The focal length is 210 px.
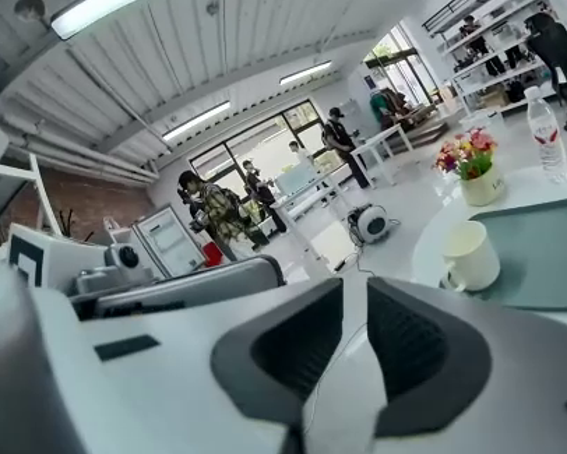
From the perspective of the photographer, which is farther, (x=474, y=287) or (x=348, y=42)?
(x=348, y=42)

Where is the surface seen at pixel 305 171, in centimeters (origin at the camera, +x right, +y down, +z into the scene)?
(22.8, -62.3, 233.6)

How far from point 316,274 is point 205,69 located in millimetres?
3026

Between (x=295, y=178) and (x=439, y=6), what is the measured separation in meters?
4.686

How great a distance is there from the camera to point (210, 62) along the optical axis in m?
2.386

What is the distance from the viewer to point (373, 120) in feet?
14.303

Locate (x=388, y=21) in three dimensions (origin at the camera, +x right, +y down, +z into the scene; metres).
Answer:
(1.765, -3.888, 2.461)

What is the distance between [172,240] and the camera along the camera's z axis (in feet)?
8.041

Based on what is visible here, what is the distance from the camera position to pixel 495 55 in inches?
50.15

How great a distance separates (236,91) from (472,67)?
13.287ft

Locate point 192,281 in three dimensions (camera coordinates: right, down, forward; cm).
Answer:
(-4.9, 3.0, 11.7)

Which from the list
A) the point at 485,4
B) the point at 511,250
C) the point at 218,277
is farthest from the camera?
the point at 485,4

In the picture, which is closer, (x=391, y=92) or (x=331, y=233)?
(x=331, y=233)

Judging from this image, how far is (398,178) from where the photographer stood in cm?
288.7

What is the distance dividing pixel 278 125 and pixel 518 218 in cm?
481.6

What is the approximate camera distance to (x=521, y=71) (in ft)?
3.718

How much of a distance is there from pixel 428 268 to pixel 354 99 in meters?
5.239

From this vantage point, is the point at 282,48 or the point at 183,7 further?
the point at 282,48

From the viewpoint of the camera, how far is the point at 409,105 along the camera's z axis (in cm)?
377.8

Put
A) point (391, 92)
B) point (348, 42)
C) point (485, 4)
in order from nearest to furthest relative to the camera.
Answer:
point (485, 4), point (348, 42), point (391, 92)

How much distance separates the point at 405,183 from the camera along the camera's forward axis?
254.0 centimetres

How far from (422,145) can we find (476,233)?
4.196m

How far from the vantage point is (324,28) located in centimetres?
248.3
